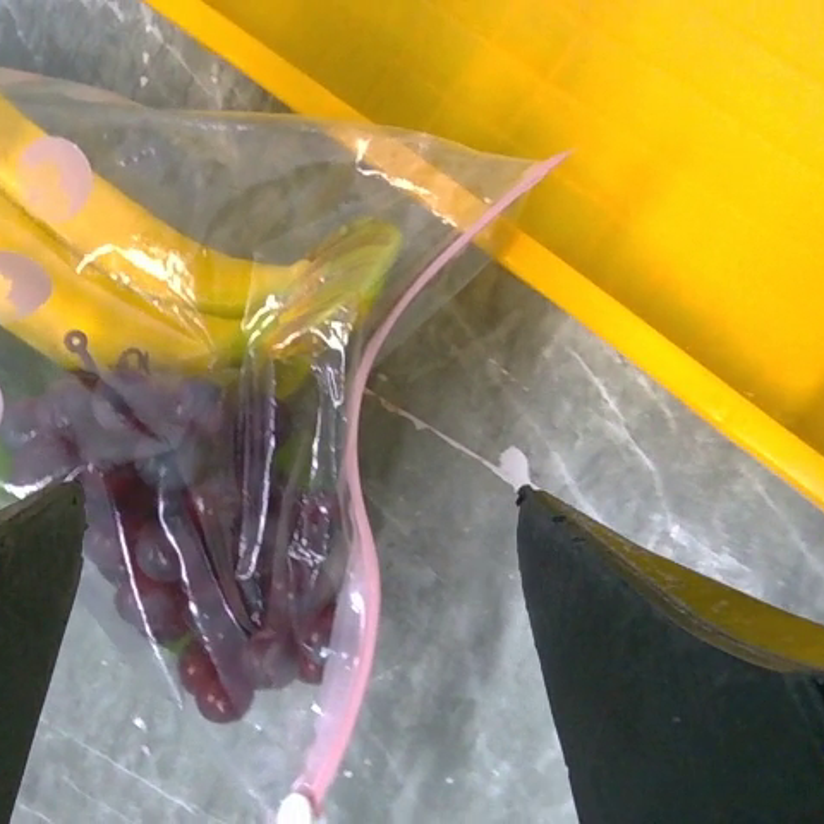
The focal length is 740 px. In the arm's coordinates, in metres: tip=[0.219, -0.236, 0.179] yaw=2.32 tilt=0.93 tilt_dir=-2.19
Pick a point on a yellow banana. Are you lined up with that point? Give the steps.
Yellow banana: at (6, 261)
Where the gripper would land if it went straight down: (420, 466)
Gap right in the image ≈ -0.111 m
Gap up in the image ≈ 0.065 m
Image right, in the arm's axes = (cos(yaw), sin(yaw)) = (cos(2.32), sin(2.32)) = (-0.681, 0.732)
Image up, in the arm's axes = (-sin(yaw), cos(yaw)) = (-0.732, -0.681)
Move = gap right · image right + gap up · image up = -0.111 · (-0.681, 0.732) + 0.065 · (-0.732, -0.681) = (0.028, -0.126) m
Goal = tip + move = (0.219, -0.236) + (0.028, -0.126) = (0.247, -0.362) m
Distance to move = √(0.028² + (-0.126)²) = 0.129 m
Lined up (within 0.02 m)? 0.129 ≥ 0.02, so no
